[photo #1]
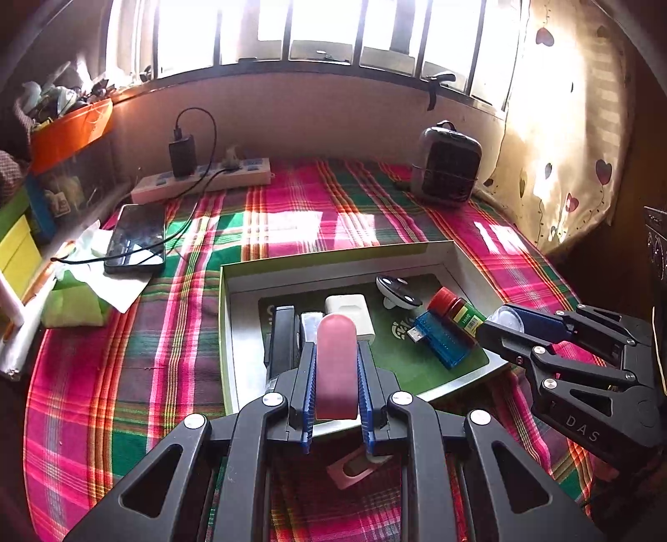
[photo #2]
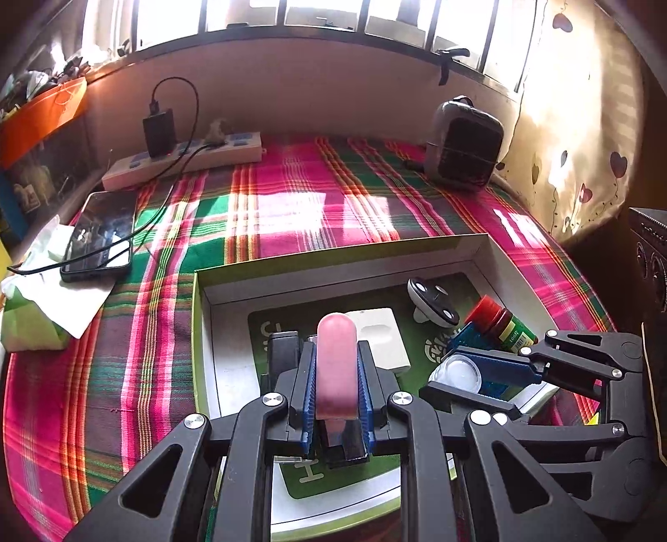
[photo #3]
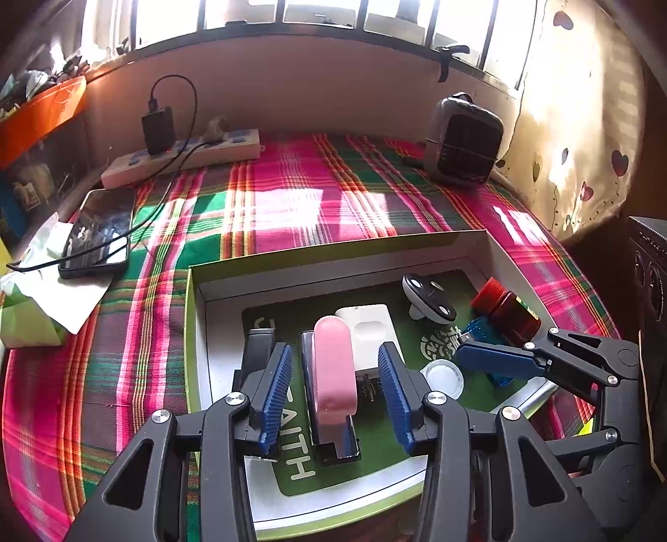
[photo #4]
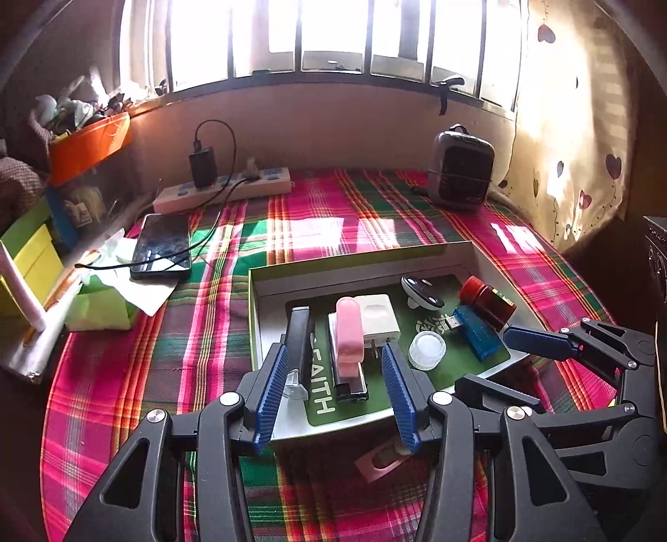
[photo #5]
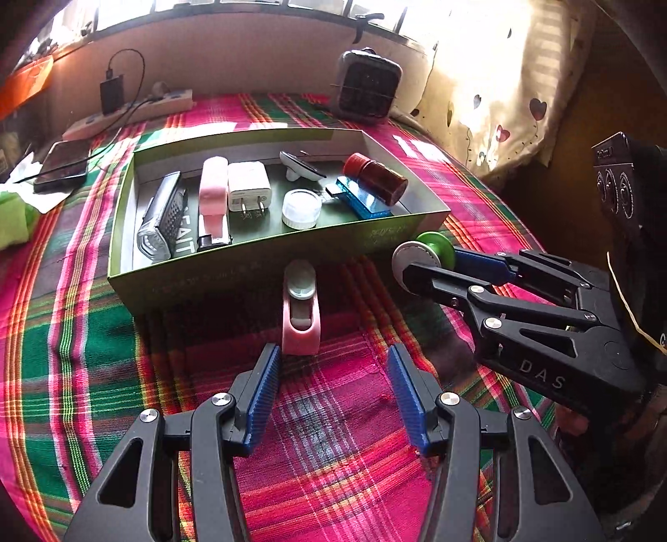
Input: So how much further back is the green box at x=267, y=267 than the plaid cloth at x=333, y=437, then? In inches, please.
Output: by 1.2 inches
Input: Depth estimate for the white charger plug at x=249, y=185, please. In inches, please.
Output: The white charger plug at x=249, y=185 sits about 6.7 inches away.
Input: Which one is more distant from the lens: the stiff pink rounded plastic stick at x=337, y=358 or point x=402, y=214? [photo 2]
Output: It's point x=402, y=214.
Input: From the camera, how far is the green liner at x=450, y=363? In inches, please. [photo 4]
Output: It's 7.5 inches away.
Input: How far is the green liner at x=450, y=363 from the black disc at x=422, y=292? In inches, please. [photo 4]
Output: Around 2.7 inches.
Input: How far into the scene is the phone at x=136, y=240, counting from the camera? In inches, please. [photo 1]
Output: Roughly 9.3 inches from the viewpoint.
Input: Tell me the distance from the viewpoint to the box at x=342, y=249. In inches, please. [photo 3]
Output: About 6.7 inches from the camera.
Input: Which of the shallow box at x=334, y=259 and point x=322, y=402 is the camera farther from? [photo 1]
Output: The shallow box at x=334, y=259 is deeper.
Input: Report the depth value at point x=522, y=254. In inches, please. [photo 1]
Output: Estimated at 13.5 inches.
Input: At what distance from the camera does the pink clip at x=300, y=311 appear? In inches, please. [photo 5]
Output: 5.0 inches, roughly.
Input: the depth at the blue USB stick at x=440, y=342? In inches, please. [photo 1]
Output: The camera is 7.7 inches from the blue USB stick at x=440, y=342.
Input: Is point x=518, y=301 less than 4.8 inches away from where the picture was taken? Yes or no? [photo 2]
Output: No
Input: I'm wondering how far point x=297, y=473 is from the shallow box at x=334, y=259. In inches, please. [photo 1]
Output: Close to 7.0 inches.
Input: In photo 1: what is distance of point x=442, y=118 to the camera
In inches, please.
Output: It's about 18.4 inches away.
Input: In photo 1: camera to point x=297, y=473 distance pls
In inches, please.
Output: That's 5.1 inches.
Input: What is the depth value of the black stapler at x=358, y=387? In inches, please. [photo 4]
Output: Roughly 6.5 inches.
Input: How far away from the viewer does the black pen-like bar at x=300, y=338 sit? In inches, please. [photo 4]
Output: 6.9 inches from the camera.
